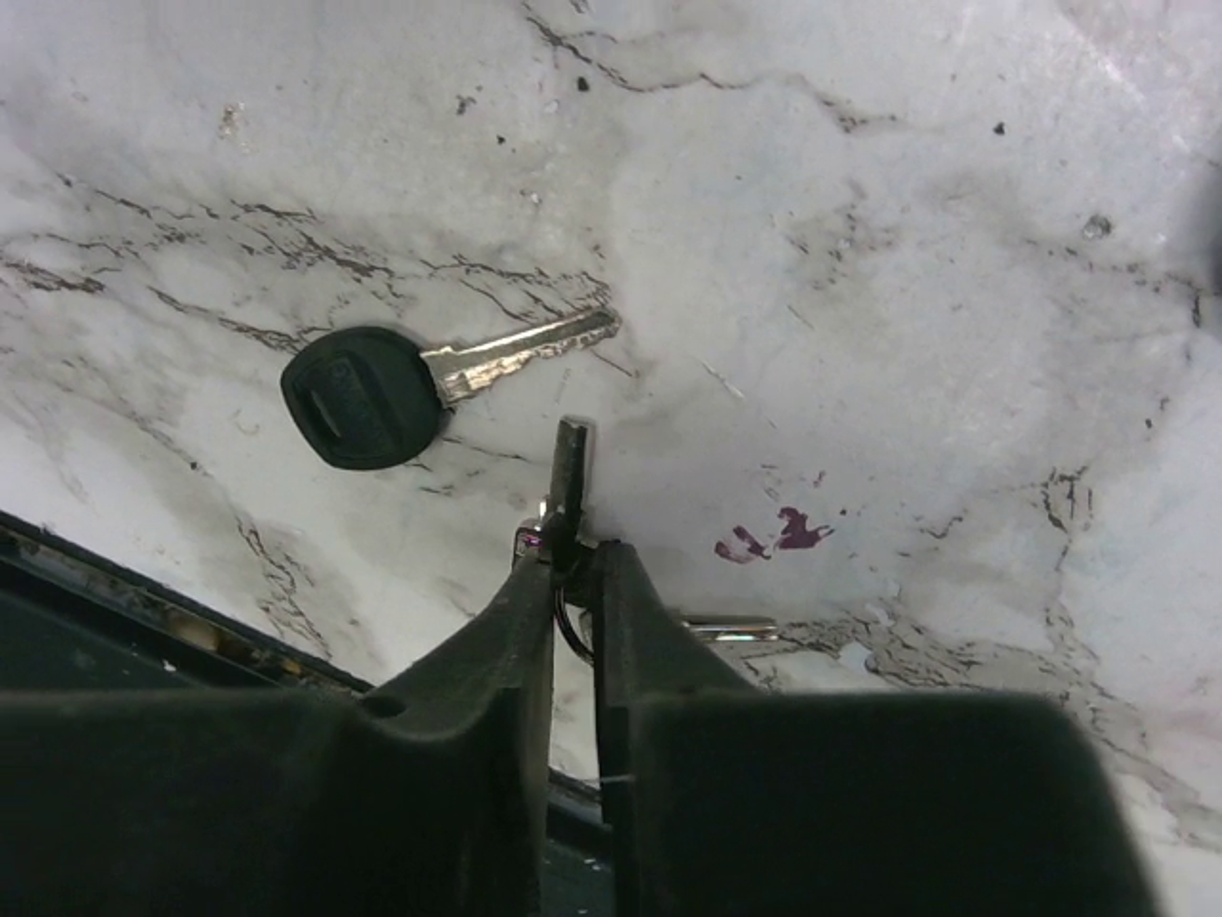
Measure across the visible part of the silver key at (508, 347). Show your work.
Actual span ~ 3.3 cm
Opposite edges: (433, 380), (601, 308)
Apparent span = sqrt((601 - 433)**2 + (380 - 308)**2) = 183 px
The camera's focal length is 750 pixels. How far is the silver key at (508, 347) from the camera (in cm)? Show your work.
Distance = focal length * actual span / apparent span = 750 * 3.3 / 183 = 13.5 cm
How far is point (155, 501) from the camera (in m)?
0.165
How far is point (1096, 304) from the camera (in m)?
0.113
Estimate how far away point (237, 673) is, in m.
0.197
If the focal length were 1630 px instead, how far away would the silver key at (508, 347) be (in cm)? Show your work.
Distance = focal length * actual span / apparent span = 1630 * 3.3 / 183 = 29.4 cm
